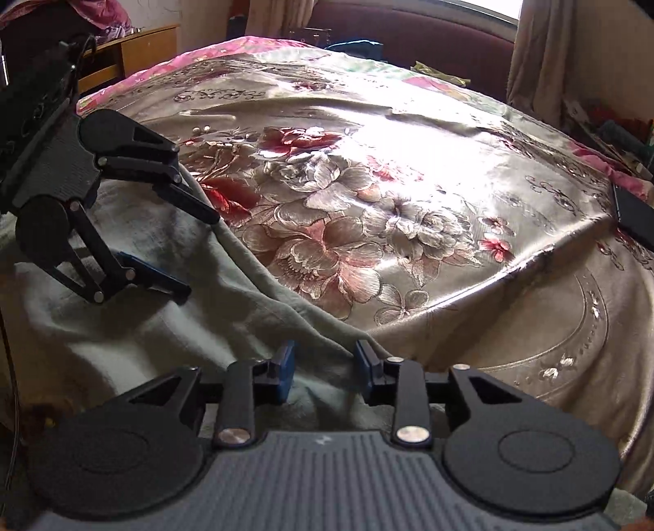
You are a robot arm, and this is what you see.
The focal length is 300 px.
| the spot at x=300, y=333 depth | 0.161m |
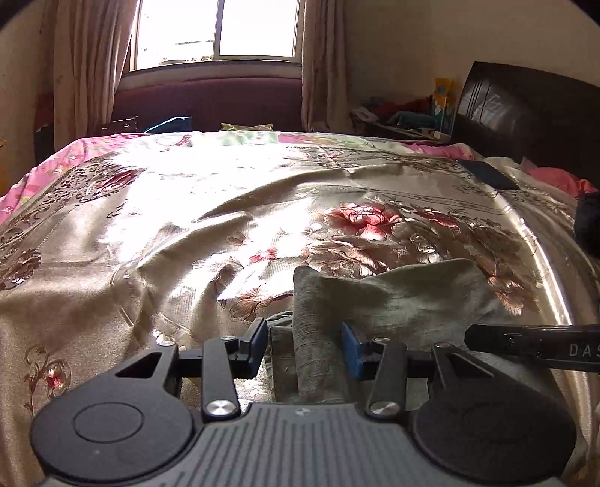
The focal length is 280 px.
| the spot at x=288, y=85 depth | 1.755m |
